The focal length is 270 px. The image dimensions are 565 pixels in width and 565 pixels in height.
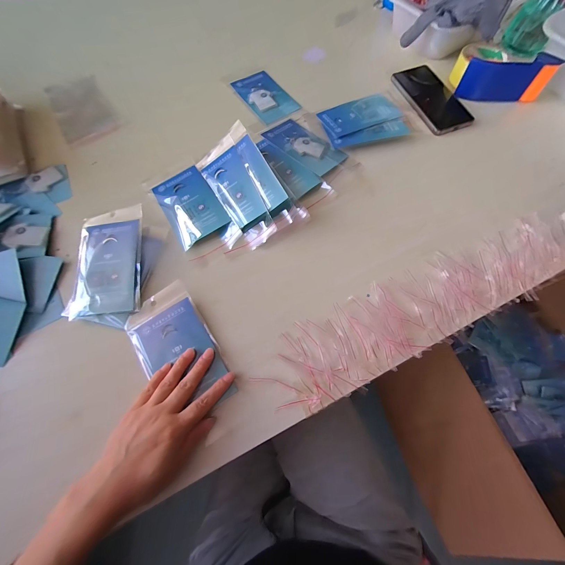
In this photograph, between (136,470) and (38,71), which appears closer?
(136,470)

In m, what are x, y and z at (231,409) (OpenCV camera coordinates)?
(-0.058, 0.146, 0.305)

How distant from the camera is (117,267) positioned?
362mm

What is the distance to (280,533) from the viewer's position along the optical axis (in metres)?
0.353

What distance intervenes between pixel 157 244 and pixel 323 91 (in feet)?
1.441

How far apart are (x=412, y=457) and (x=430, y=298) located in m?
0.604

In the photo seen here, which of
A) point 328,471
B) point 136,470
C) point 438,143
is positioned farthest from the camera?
point 438,143

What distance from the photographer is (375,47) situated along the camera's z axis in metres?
0.572

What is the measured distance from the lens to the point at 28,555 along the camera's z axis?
220 mm

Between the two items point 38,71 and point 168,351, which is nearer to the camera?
point 168,351

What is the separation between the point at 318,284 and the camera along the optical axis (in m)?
0.365

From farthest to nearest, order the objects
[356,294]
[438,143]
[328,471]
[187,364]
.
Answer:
[438,143] > [328,471] > [356,294] > [187,364]

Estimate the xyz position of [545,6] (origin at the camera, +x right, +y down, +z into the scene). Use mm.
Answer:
(482, -505, 486)

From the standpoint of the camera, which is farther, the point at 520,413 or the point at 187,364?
the point at 520,413

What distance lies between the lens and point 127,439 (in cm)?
26.5

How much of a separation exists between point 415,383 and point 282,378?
0.564m

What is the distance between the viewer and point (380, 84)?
530 mm

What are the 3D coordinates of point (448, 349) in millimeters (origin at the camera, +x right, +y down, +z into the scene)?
(423, 171, 678)

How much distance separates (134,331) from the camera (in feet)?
1.102

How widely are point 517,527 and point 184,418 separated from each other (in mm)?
818

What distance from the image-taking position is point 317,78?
0.540 meters

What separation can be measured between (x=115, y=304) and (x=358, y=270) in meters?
0.327

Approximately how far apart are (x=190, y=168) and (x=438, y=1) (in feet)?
1.822
